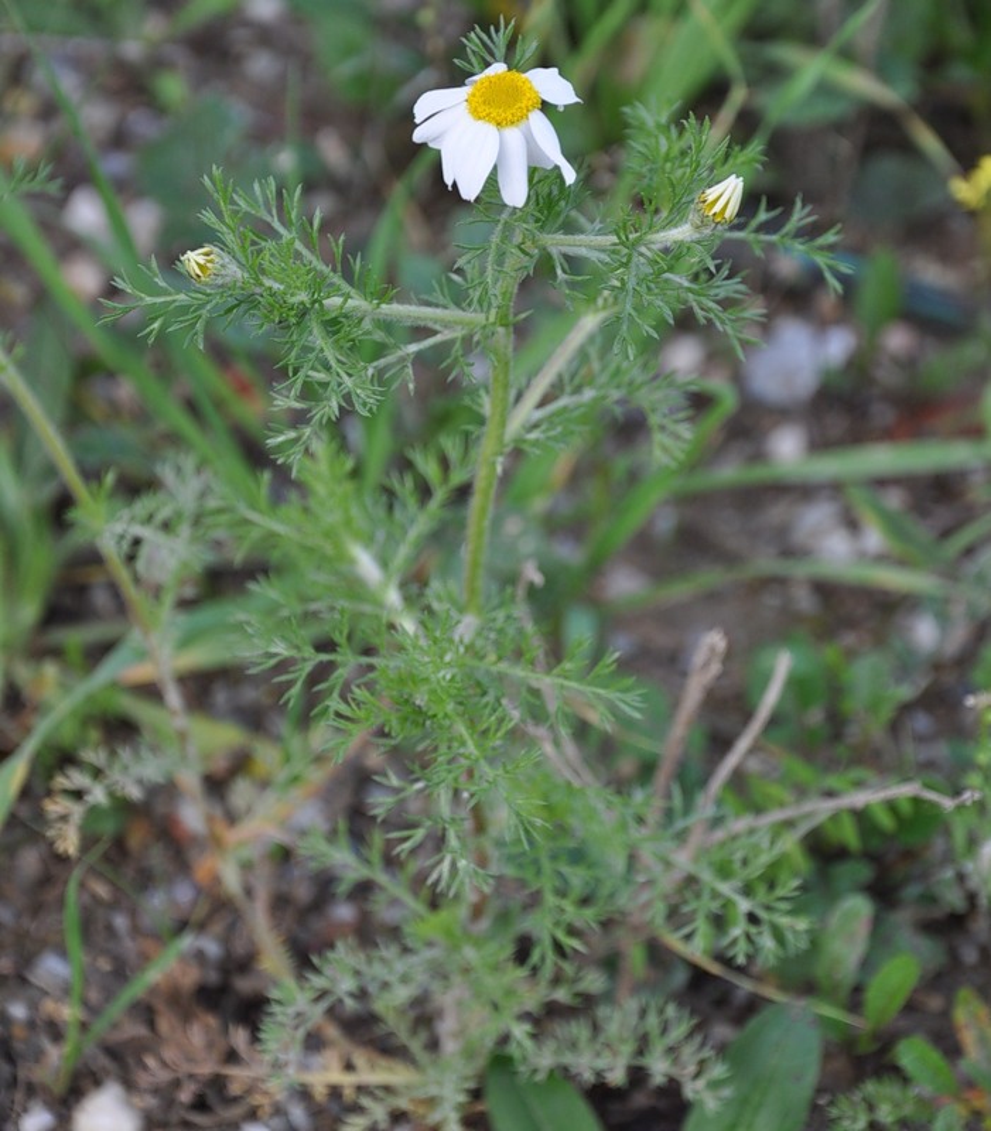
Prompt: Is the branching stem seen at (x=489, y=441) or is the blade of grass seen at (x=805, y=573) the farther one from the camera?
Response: The blade of grass

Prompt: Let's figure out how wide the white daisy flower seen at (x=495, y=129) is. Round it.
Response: ~0.03 meters

